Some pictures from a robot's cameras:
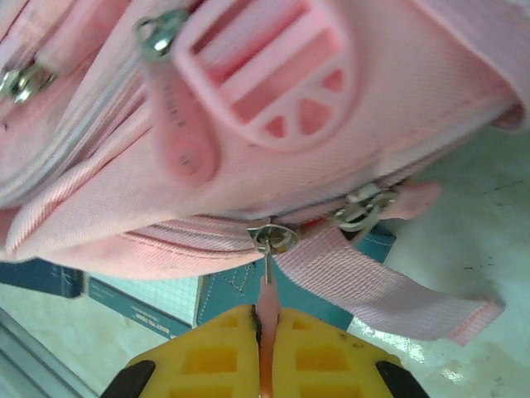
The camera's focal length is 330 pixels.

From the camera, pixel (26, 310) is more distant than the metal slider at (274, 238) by 8 inches.
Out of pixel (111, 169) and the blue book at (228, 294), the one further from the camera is the blue book at (228, 294).
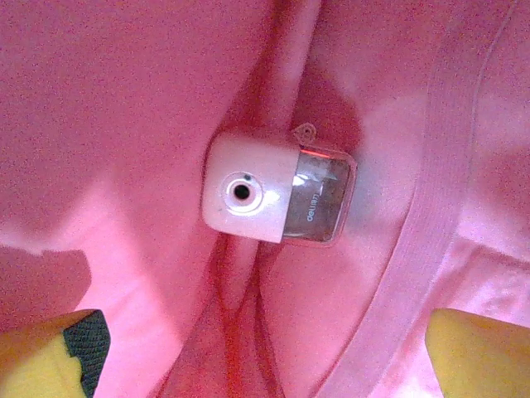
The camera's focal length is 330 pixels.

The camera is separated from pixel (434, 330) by 4 inches.
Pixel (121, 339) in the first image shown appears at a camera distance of 10 inches.
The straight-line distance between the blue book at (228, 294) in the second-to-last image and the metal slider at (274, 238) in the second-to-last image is 4 inches.
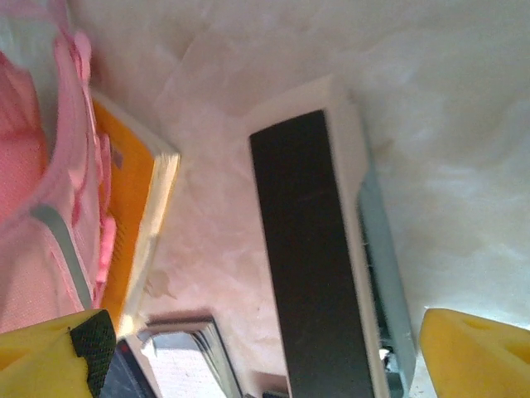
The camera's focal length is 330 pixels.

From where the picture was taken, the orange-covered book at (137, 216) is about 10 inches away.
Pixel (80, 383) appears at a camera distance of 3 inches.
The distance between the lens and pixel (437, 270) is 6 inches.
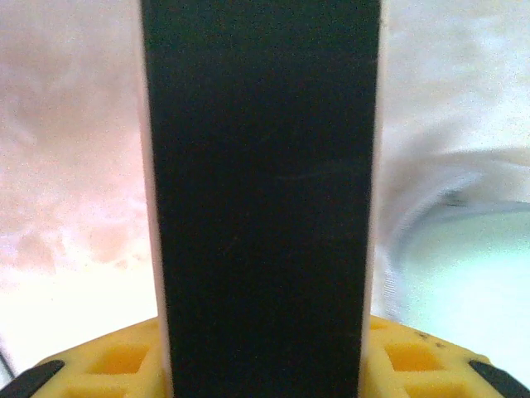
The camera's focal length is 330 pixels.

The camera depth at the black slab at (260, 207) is 2 inches.
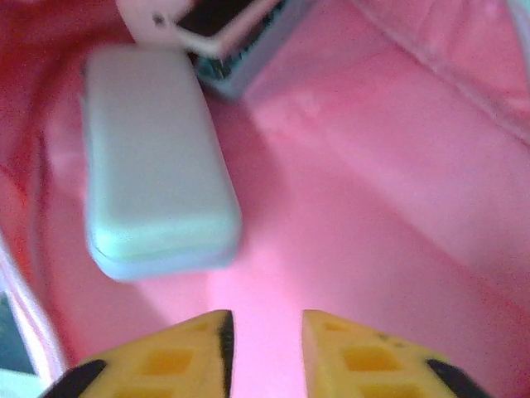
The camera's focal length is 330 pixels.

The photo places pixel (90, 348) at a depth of 7 inches.
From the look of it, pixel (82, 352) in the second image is 3 inches from the camera.
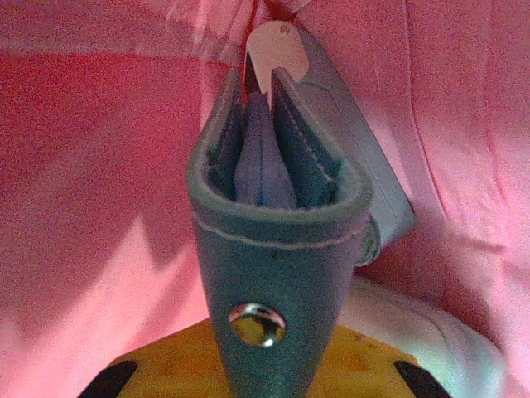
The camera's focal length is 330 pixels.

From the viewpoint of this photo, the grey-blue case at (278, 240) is 2 inches away.
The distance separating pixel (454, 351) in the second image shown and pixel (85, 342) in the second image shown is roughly 4 inches.
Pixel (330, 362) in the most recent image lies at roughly 3 inches from the camera.
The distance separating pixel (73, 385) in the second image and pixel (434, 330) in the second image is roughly 4 inches.
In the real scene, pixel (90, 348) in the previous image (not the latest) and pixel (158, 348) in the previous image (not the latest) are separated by 5 inches, point to point.
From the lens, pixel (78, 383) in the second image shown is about 3 inches away.
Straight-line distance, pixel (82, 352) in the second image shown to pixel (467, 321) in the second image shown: 4 inches.
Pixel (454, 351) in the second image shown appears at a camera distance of 3 inches.
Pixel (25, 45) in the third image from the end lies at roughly 6 inches from the camera.
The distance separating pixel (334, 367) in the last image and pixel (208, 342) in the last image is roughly 1 inch.
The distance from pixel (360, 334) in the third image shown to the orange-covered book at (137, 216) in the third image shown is 7 inches.
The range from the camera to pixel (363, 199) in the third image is 5 inches.
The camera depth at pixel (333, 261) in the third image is 5 inches.
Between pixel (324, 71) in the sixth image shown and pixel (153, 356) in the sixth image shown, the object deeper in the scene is pixel (324, 71) in the sixth image shown.
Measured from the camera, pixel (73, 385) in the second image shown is 3 inches away.
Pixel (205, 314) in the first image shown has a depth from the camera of 8 inches.
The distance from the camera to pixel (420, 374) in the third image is 7 inches.
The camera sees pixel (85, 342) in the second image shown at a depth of 3 inches.
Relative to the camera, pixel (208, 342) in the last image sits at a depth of 3 inches.
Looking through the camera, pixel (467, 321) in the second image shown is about 3 inches away.
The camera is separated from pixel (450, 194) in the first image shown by 6 inches.
